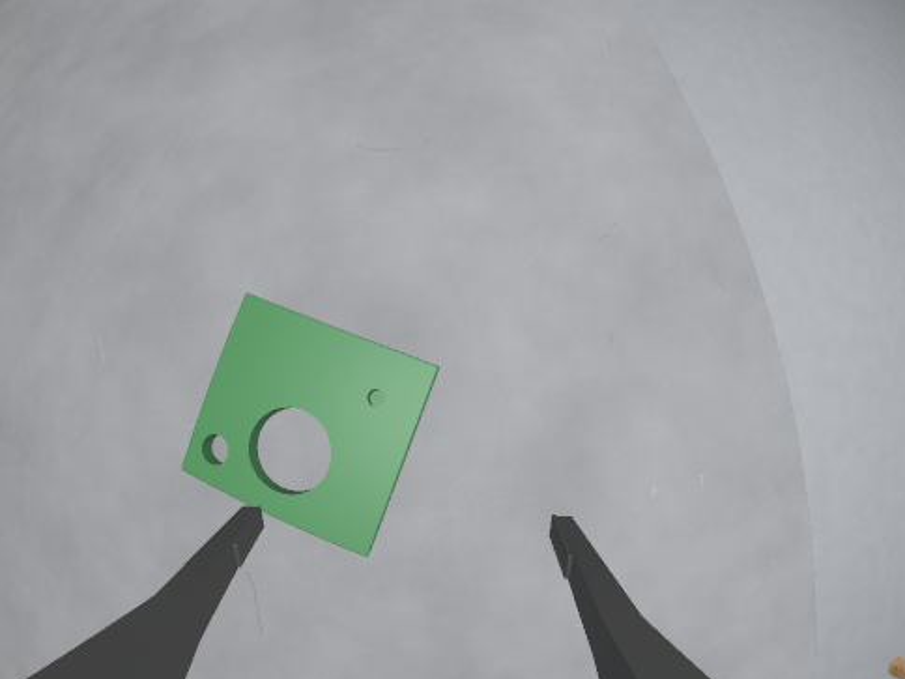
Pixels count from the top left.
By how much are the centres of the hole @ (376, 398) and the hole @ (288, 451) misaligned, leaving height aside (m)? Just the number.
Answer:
0.037
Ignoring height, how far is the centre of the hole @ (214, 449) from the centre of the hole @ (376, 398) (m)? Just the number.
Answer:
0.065
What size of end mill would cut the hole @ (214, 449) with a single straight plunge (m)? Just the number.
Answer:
0.012
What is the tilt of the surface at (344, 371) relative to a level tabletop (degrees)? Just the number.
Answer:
0
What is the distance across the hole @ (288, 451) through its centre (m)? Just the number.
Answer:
0.032
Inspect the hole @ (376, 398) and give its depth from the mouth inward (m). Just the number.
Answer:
0.007
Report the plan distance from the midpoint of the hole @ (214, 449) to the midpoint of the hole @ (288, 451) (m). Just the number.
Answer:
0.030
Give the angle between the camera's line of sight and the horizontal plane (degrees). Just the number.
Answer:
81
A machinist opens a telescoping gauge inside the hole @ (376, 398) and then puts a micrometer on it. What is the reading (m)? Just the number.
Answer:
0.006
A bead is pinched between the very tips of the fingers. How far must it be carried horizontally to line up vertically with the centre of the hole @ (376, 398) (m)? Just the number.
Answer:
0.042
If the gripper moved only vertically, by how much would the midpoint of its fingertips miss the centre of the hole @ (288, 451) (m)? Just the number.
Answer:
0.048
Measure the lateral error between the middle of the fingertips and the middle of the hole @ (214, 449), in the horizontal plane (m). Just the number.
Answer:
0.075
